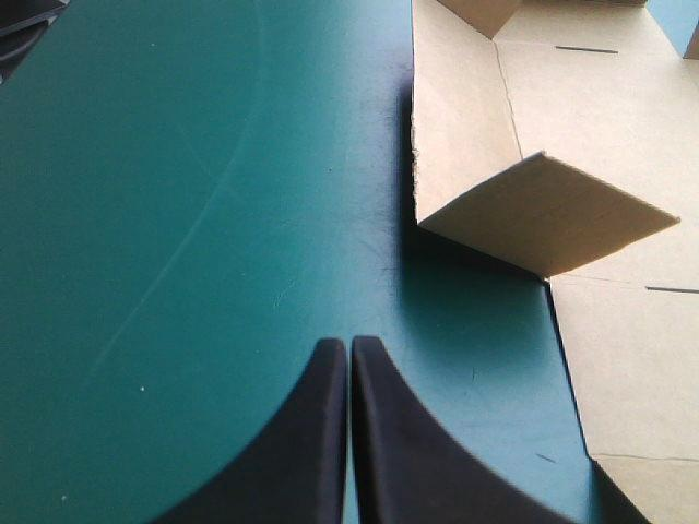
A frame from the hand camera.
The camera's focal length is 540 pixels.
1. In terms of distance from the camera, does point column 665, row 384 exceed point column 318, row 73?
no
2. distance from point column 688, row 383 to point column 426, row 288 in inches? Leave out the unit.
6.3
3. point column 551, row 296 further than 30 in from cam
no
4. How much distance separates the camera from point column 688, row 383 in inches? Leave out the unit.
12.5
5. Work out whether point column 588, row 82 or point column 348, row 270 is the more distant one.
point column 588, row 82
6. Depth estimate for point column 426, row 288, please. Use inches. Leave out the unit.
13.5
